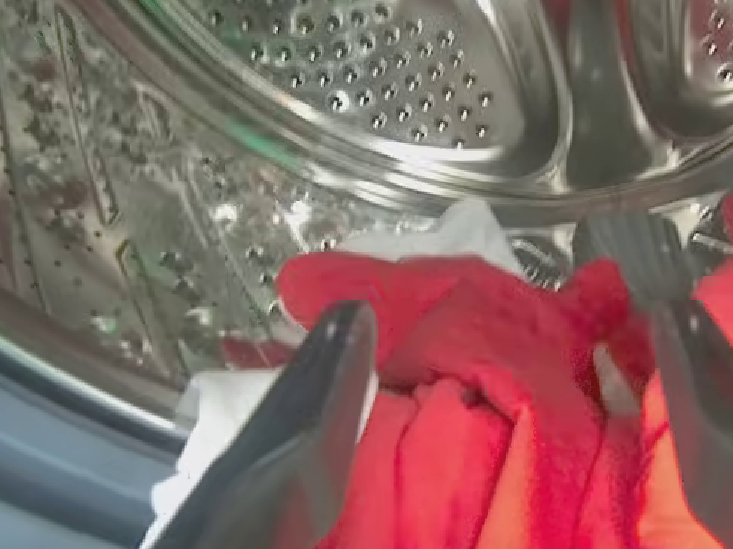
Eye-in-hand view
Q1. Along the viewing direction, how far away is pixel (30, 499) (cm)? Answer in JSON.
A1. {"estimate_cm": 16.3}

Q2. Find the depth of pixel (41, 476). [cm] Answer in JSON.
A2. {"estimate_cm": 16.7}

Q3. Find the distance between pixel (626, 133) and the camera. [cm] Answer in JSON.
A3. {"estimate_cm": 39.0}

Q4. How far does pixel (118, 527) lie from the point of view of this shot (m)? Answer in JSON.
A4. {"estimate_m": 0.170}

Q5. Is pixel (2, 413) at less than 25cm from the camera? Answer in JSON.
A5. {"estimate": true}

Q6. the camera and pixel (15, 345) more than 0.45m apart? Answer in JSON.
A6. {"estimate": false}

